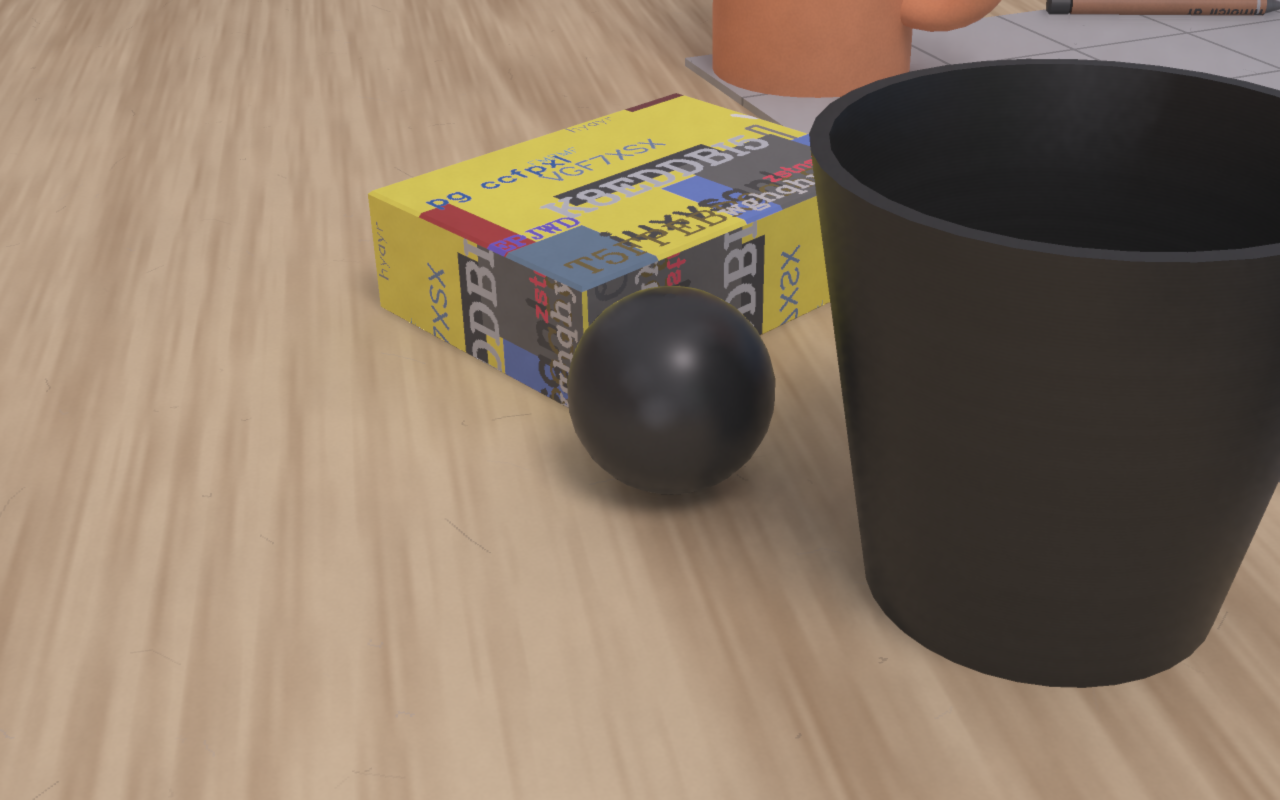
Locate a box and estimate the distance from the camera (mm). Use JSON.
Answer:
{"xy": [601, 232], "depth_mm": 312}

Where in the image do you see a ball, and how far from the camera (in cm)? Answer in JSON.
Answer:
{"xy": [671, 390], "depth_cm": 25.5}

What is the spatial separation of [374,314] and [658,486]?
111 millimetres

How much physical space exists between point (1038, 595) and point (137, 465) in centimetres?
17.5

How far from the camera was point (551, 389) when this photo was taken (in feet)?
1.014

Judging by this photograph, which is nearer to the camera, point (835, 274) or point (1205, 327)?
point (1205, 327)

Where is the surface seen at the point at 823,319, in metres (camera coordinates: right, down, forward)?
(0.042, -0.019, 0.342)

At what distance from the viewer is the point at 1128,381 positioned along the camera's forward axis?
0.631 ft

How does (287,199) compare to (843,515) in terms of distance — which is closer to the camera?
(843,515)

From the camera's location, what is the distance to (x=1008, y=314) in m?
0.191

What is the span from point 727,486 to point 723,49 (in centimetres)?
24.1

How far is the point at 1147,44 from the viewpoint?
516 mm

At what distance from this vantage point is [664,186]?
334 mm

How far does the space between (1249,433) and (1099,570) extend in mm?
29

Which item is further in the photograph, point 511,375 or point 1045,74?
point 511,375

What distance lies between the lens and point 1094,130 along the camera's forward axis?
0.253m

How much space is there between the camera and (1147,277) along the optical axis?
0.597 feet

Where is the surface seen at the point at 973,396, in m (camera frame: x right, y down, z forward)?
(0.046, 0.000, 0.202)

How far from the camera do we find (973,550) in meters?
0.219
